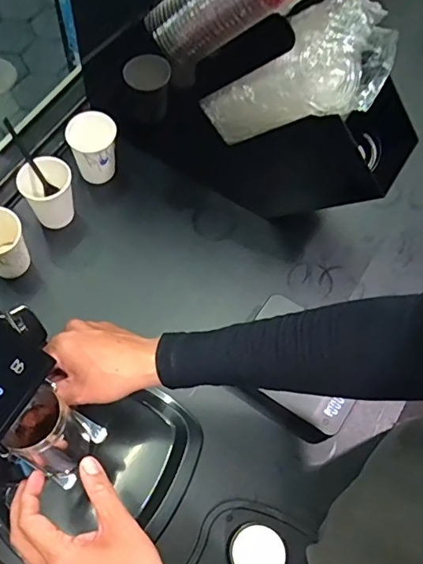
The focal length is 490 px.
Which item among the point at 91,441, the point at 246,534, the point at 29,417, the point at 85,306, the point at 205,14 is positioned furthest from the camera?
the point at 85,306

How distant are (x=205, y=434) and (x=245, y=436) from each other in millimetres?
50

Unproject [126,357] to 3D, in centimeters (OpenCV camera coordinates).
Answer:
(-7.9, 7.0, 44.7)

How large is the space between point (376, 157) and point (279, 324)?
315mm

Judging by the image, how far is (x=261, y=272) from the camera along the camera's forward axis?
0.700m

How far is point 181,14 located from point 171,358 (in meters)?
0.384

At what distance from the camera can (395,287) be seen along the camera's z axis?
726mm

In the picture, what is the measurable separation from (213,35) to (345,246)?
327 millimetres

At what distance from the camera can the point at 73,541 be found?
1.147 feet

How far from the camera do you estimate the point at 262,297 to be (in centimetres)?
68.9

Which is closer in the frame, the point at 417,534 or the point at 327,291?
the point at 417,534

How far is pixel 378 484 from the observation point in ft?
1.359

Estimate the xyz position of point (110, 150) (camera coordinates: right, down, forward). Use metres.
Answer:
(-0.143, -0.181, 0.711)

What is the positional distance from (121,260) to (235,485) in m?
0.343

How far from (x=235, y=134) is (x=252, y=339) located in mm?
318

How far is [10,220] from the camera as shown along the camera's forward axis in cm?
63.0

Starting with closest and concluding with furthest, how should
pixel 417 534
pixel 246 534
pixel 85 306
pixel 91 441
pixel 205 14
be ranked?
pixel 417 534, pixel 91 441, pixel 246 534, pixel 205 14, pixel 85 306

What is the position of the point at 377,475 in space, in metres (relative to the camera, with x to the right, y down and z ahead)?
(0.147, 0.172, 0.433)

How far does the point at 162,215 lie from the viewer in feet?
2.422

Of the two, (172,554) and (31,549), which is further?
(172,554)

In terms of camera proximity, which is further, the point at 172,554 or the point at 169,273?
the point at 169,273

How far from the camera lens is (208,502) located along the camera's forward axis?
555 millimetres

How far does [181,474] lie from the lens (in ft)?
1.854
